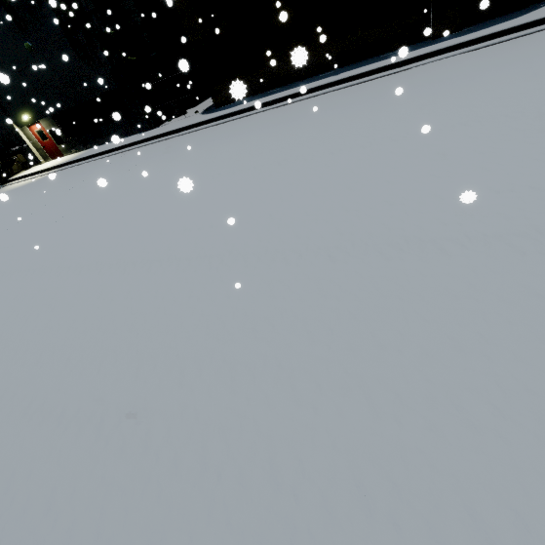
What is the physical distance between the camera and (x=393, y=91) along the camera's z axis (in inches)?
372

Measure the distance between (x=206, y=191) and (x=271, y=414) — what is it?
6.17 m

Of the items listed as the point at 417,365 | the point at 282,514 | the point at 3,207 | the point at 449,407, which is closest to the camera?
the point at 282,514

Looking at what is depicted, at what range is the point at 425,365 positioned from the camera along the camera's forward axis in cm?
259

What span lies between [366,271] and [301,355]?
133 centimetres

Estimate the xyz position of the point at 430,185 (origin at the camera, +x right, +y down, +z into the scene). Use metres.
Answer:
(2.35, -1.29, 4.72)

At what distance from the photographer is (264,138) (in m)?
9.78

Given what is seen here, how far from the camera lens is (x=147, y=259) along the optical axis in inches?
225

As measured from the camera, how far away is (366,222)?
14.7 ft

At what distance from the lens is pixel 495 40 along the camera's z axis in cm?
997

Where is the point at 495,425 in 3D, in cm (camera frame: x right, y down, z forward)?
(150, 103, 210)

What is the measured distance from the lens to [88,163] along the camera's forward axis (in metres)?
17.6

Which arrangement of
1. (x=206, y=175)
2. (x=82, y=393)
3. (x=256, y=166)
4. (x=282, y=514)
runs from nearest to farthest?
(x=282, y=514) → (x=82, y=393) → (x=256, y=166) → (x=206, y=175)

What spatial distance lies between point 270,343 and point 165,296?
81.3 inches

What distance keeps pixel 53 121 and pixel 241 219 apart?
21695 mm

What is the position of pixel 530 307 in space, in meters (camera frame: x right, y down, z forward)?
(2.22, 0.30, 2.71)

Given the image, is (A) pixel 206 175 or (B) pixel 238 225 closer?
(B) pixel 238 225

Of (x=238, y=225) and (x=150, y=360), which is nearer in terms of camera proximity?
(x=150, y=360)

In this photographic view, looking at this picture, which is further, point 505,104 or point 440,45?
point 440,45

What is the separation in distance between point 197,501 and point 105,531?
75cm

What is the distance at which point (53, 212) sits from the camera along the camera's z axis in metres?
11.1

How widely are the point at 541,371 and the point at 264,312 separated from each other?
2492mm

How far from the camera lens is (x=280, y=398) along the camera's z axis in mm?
2737
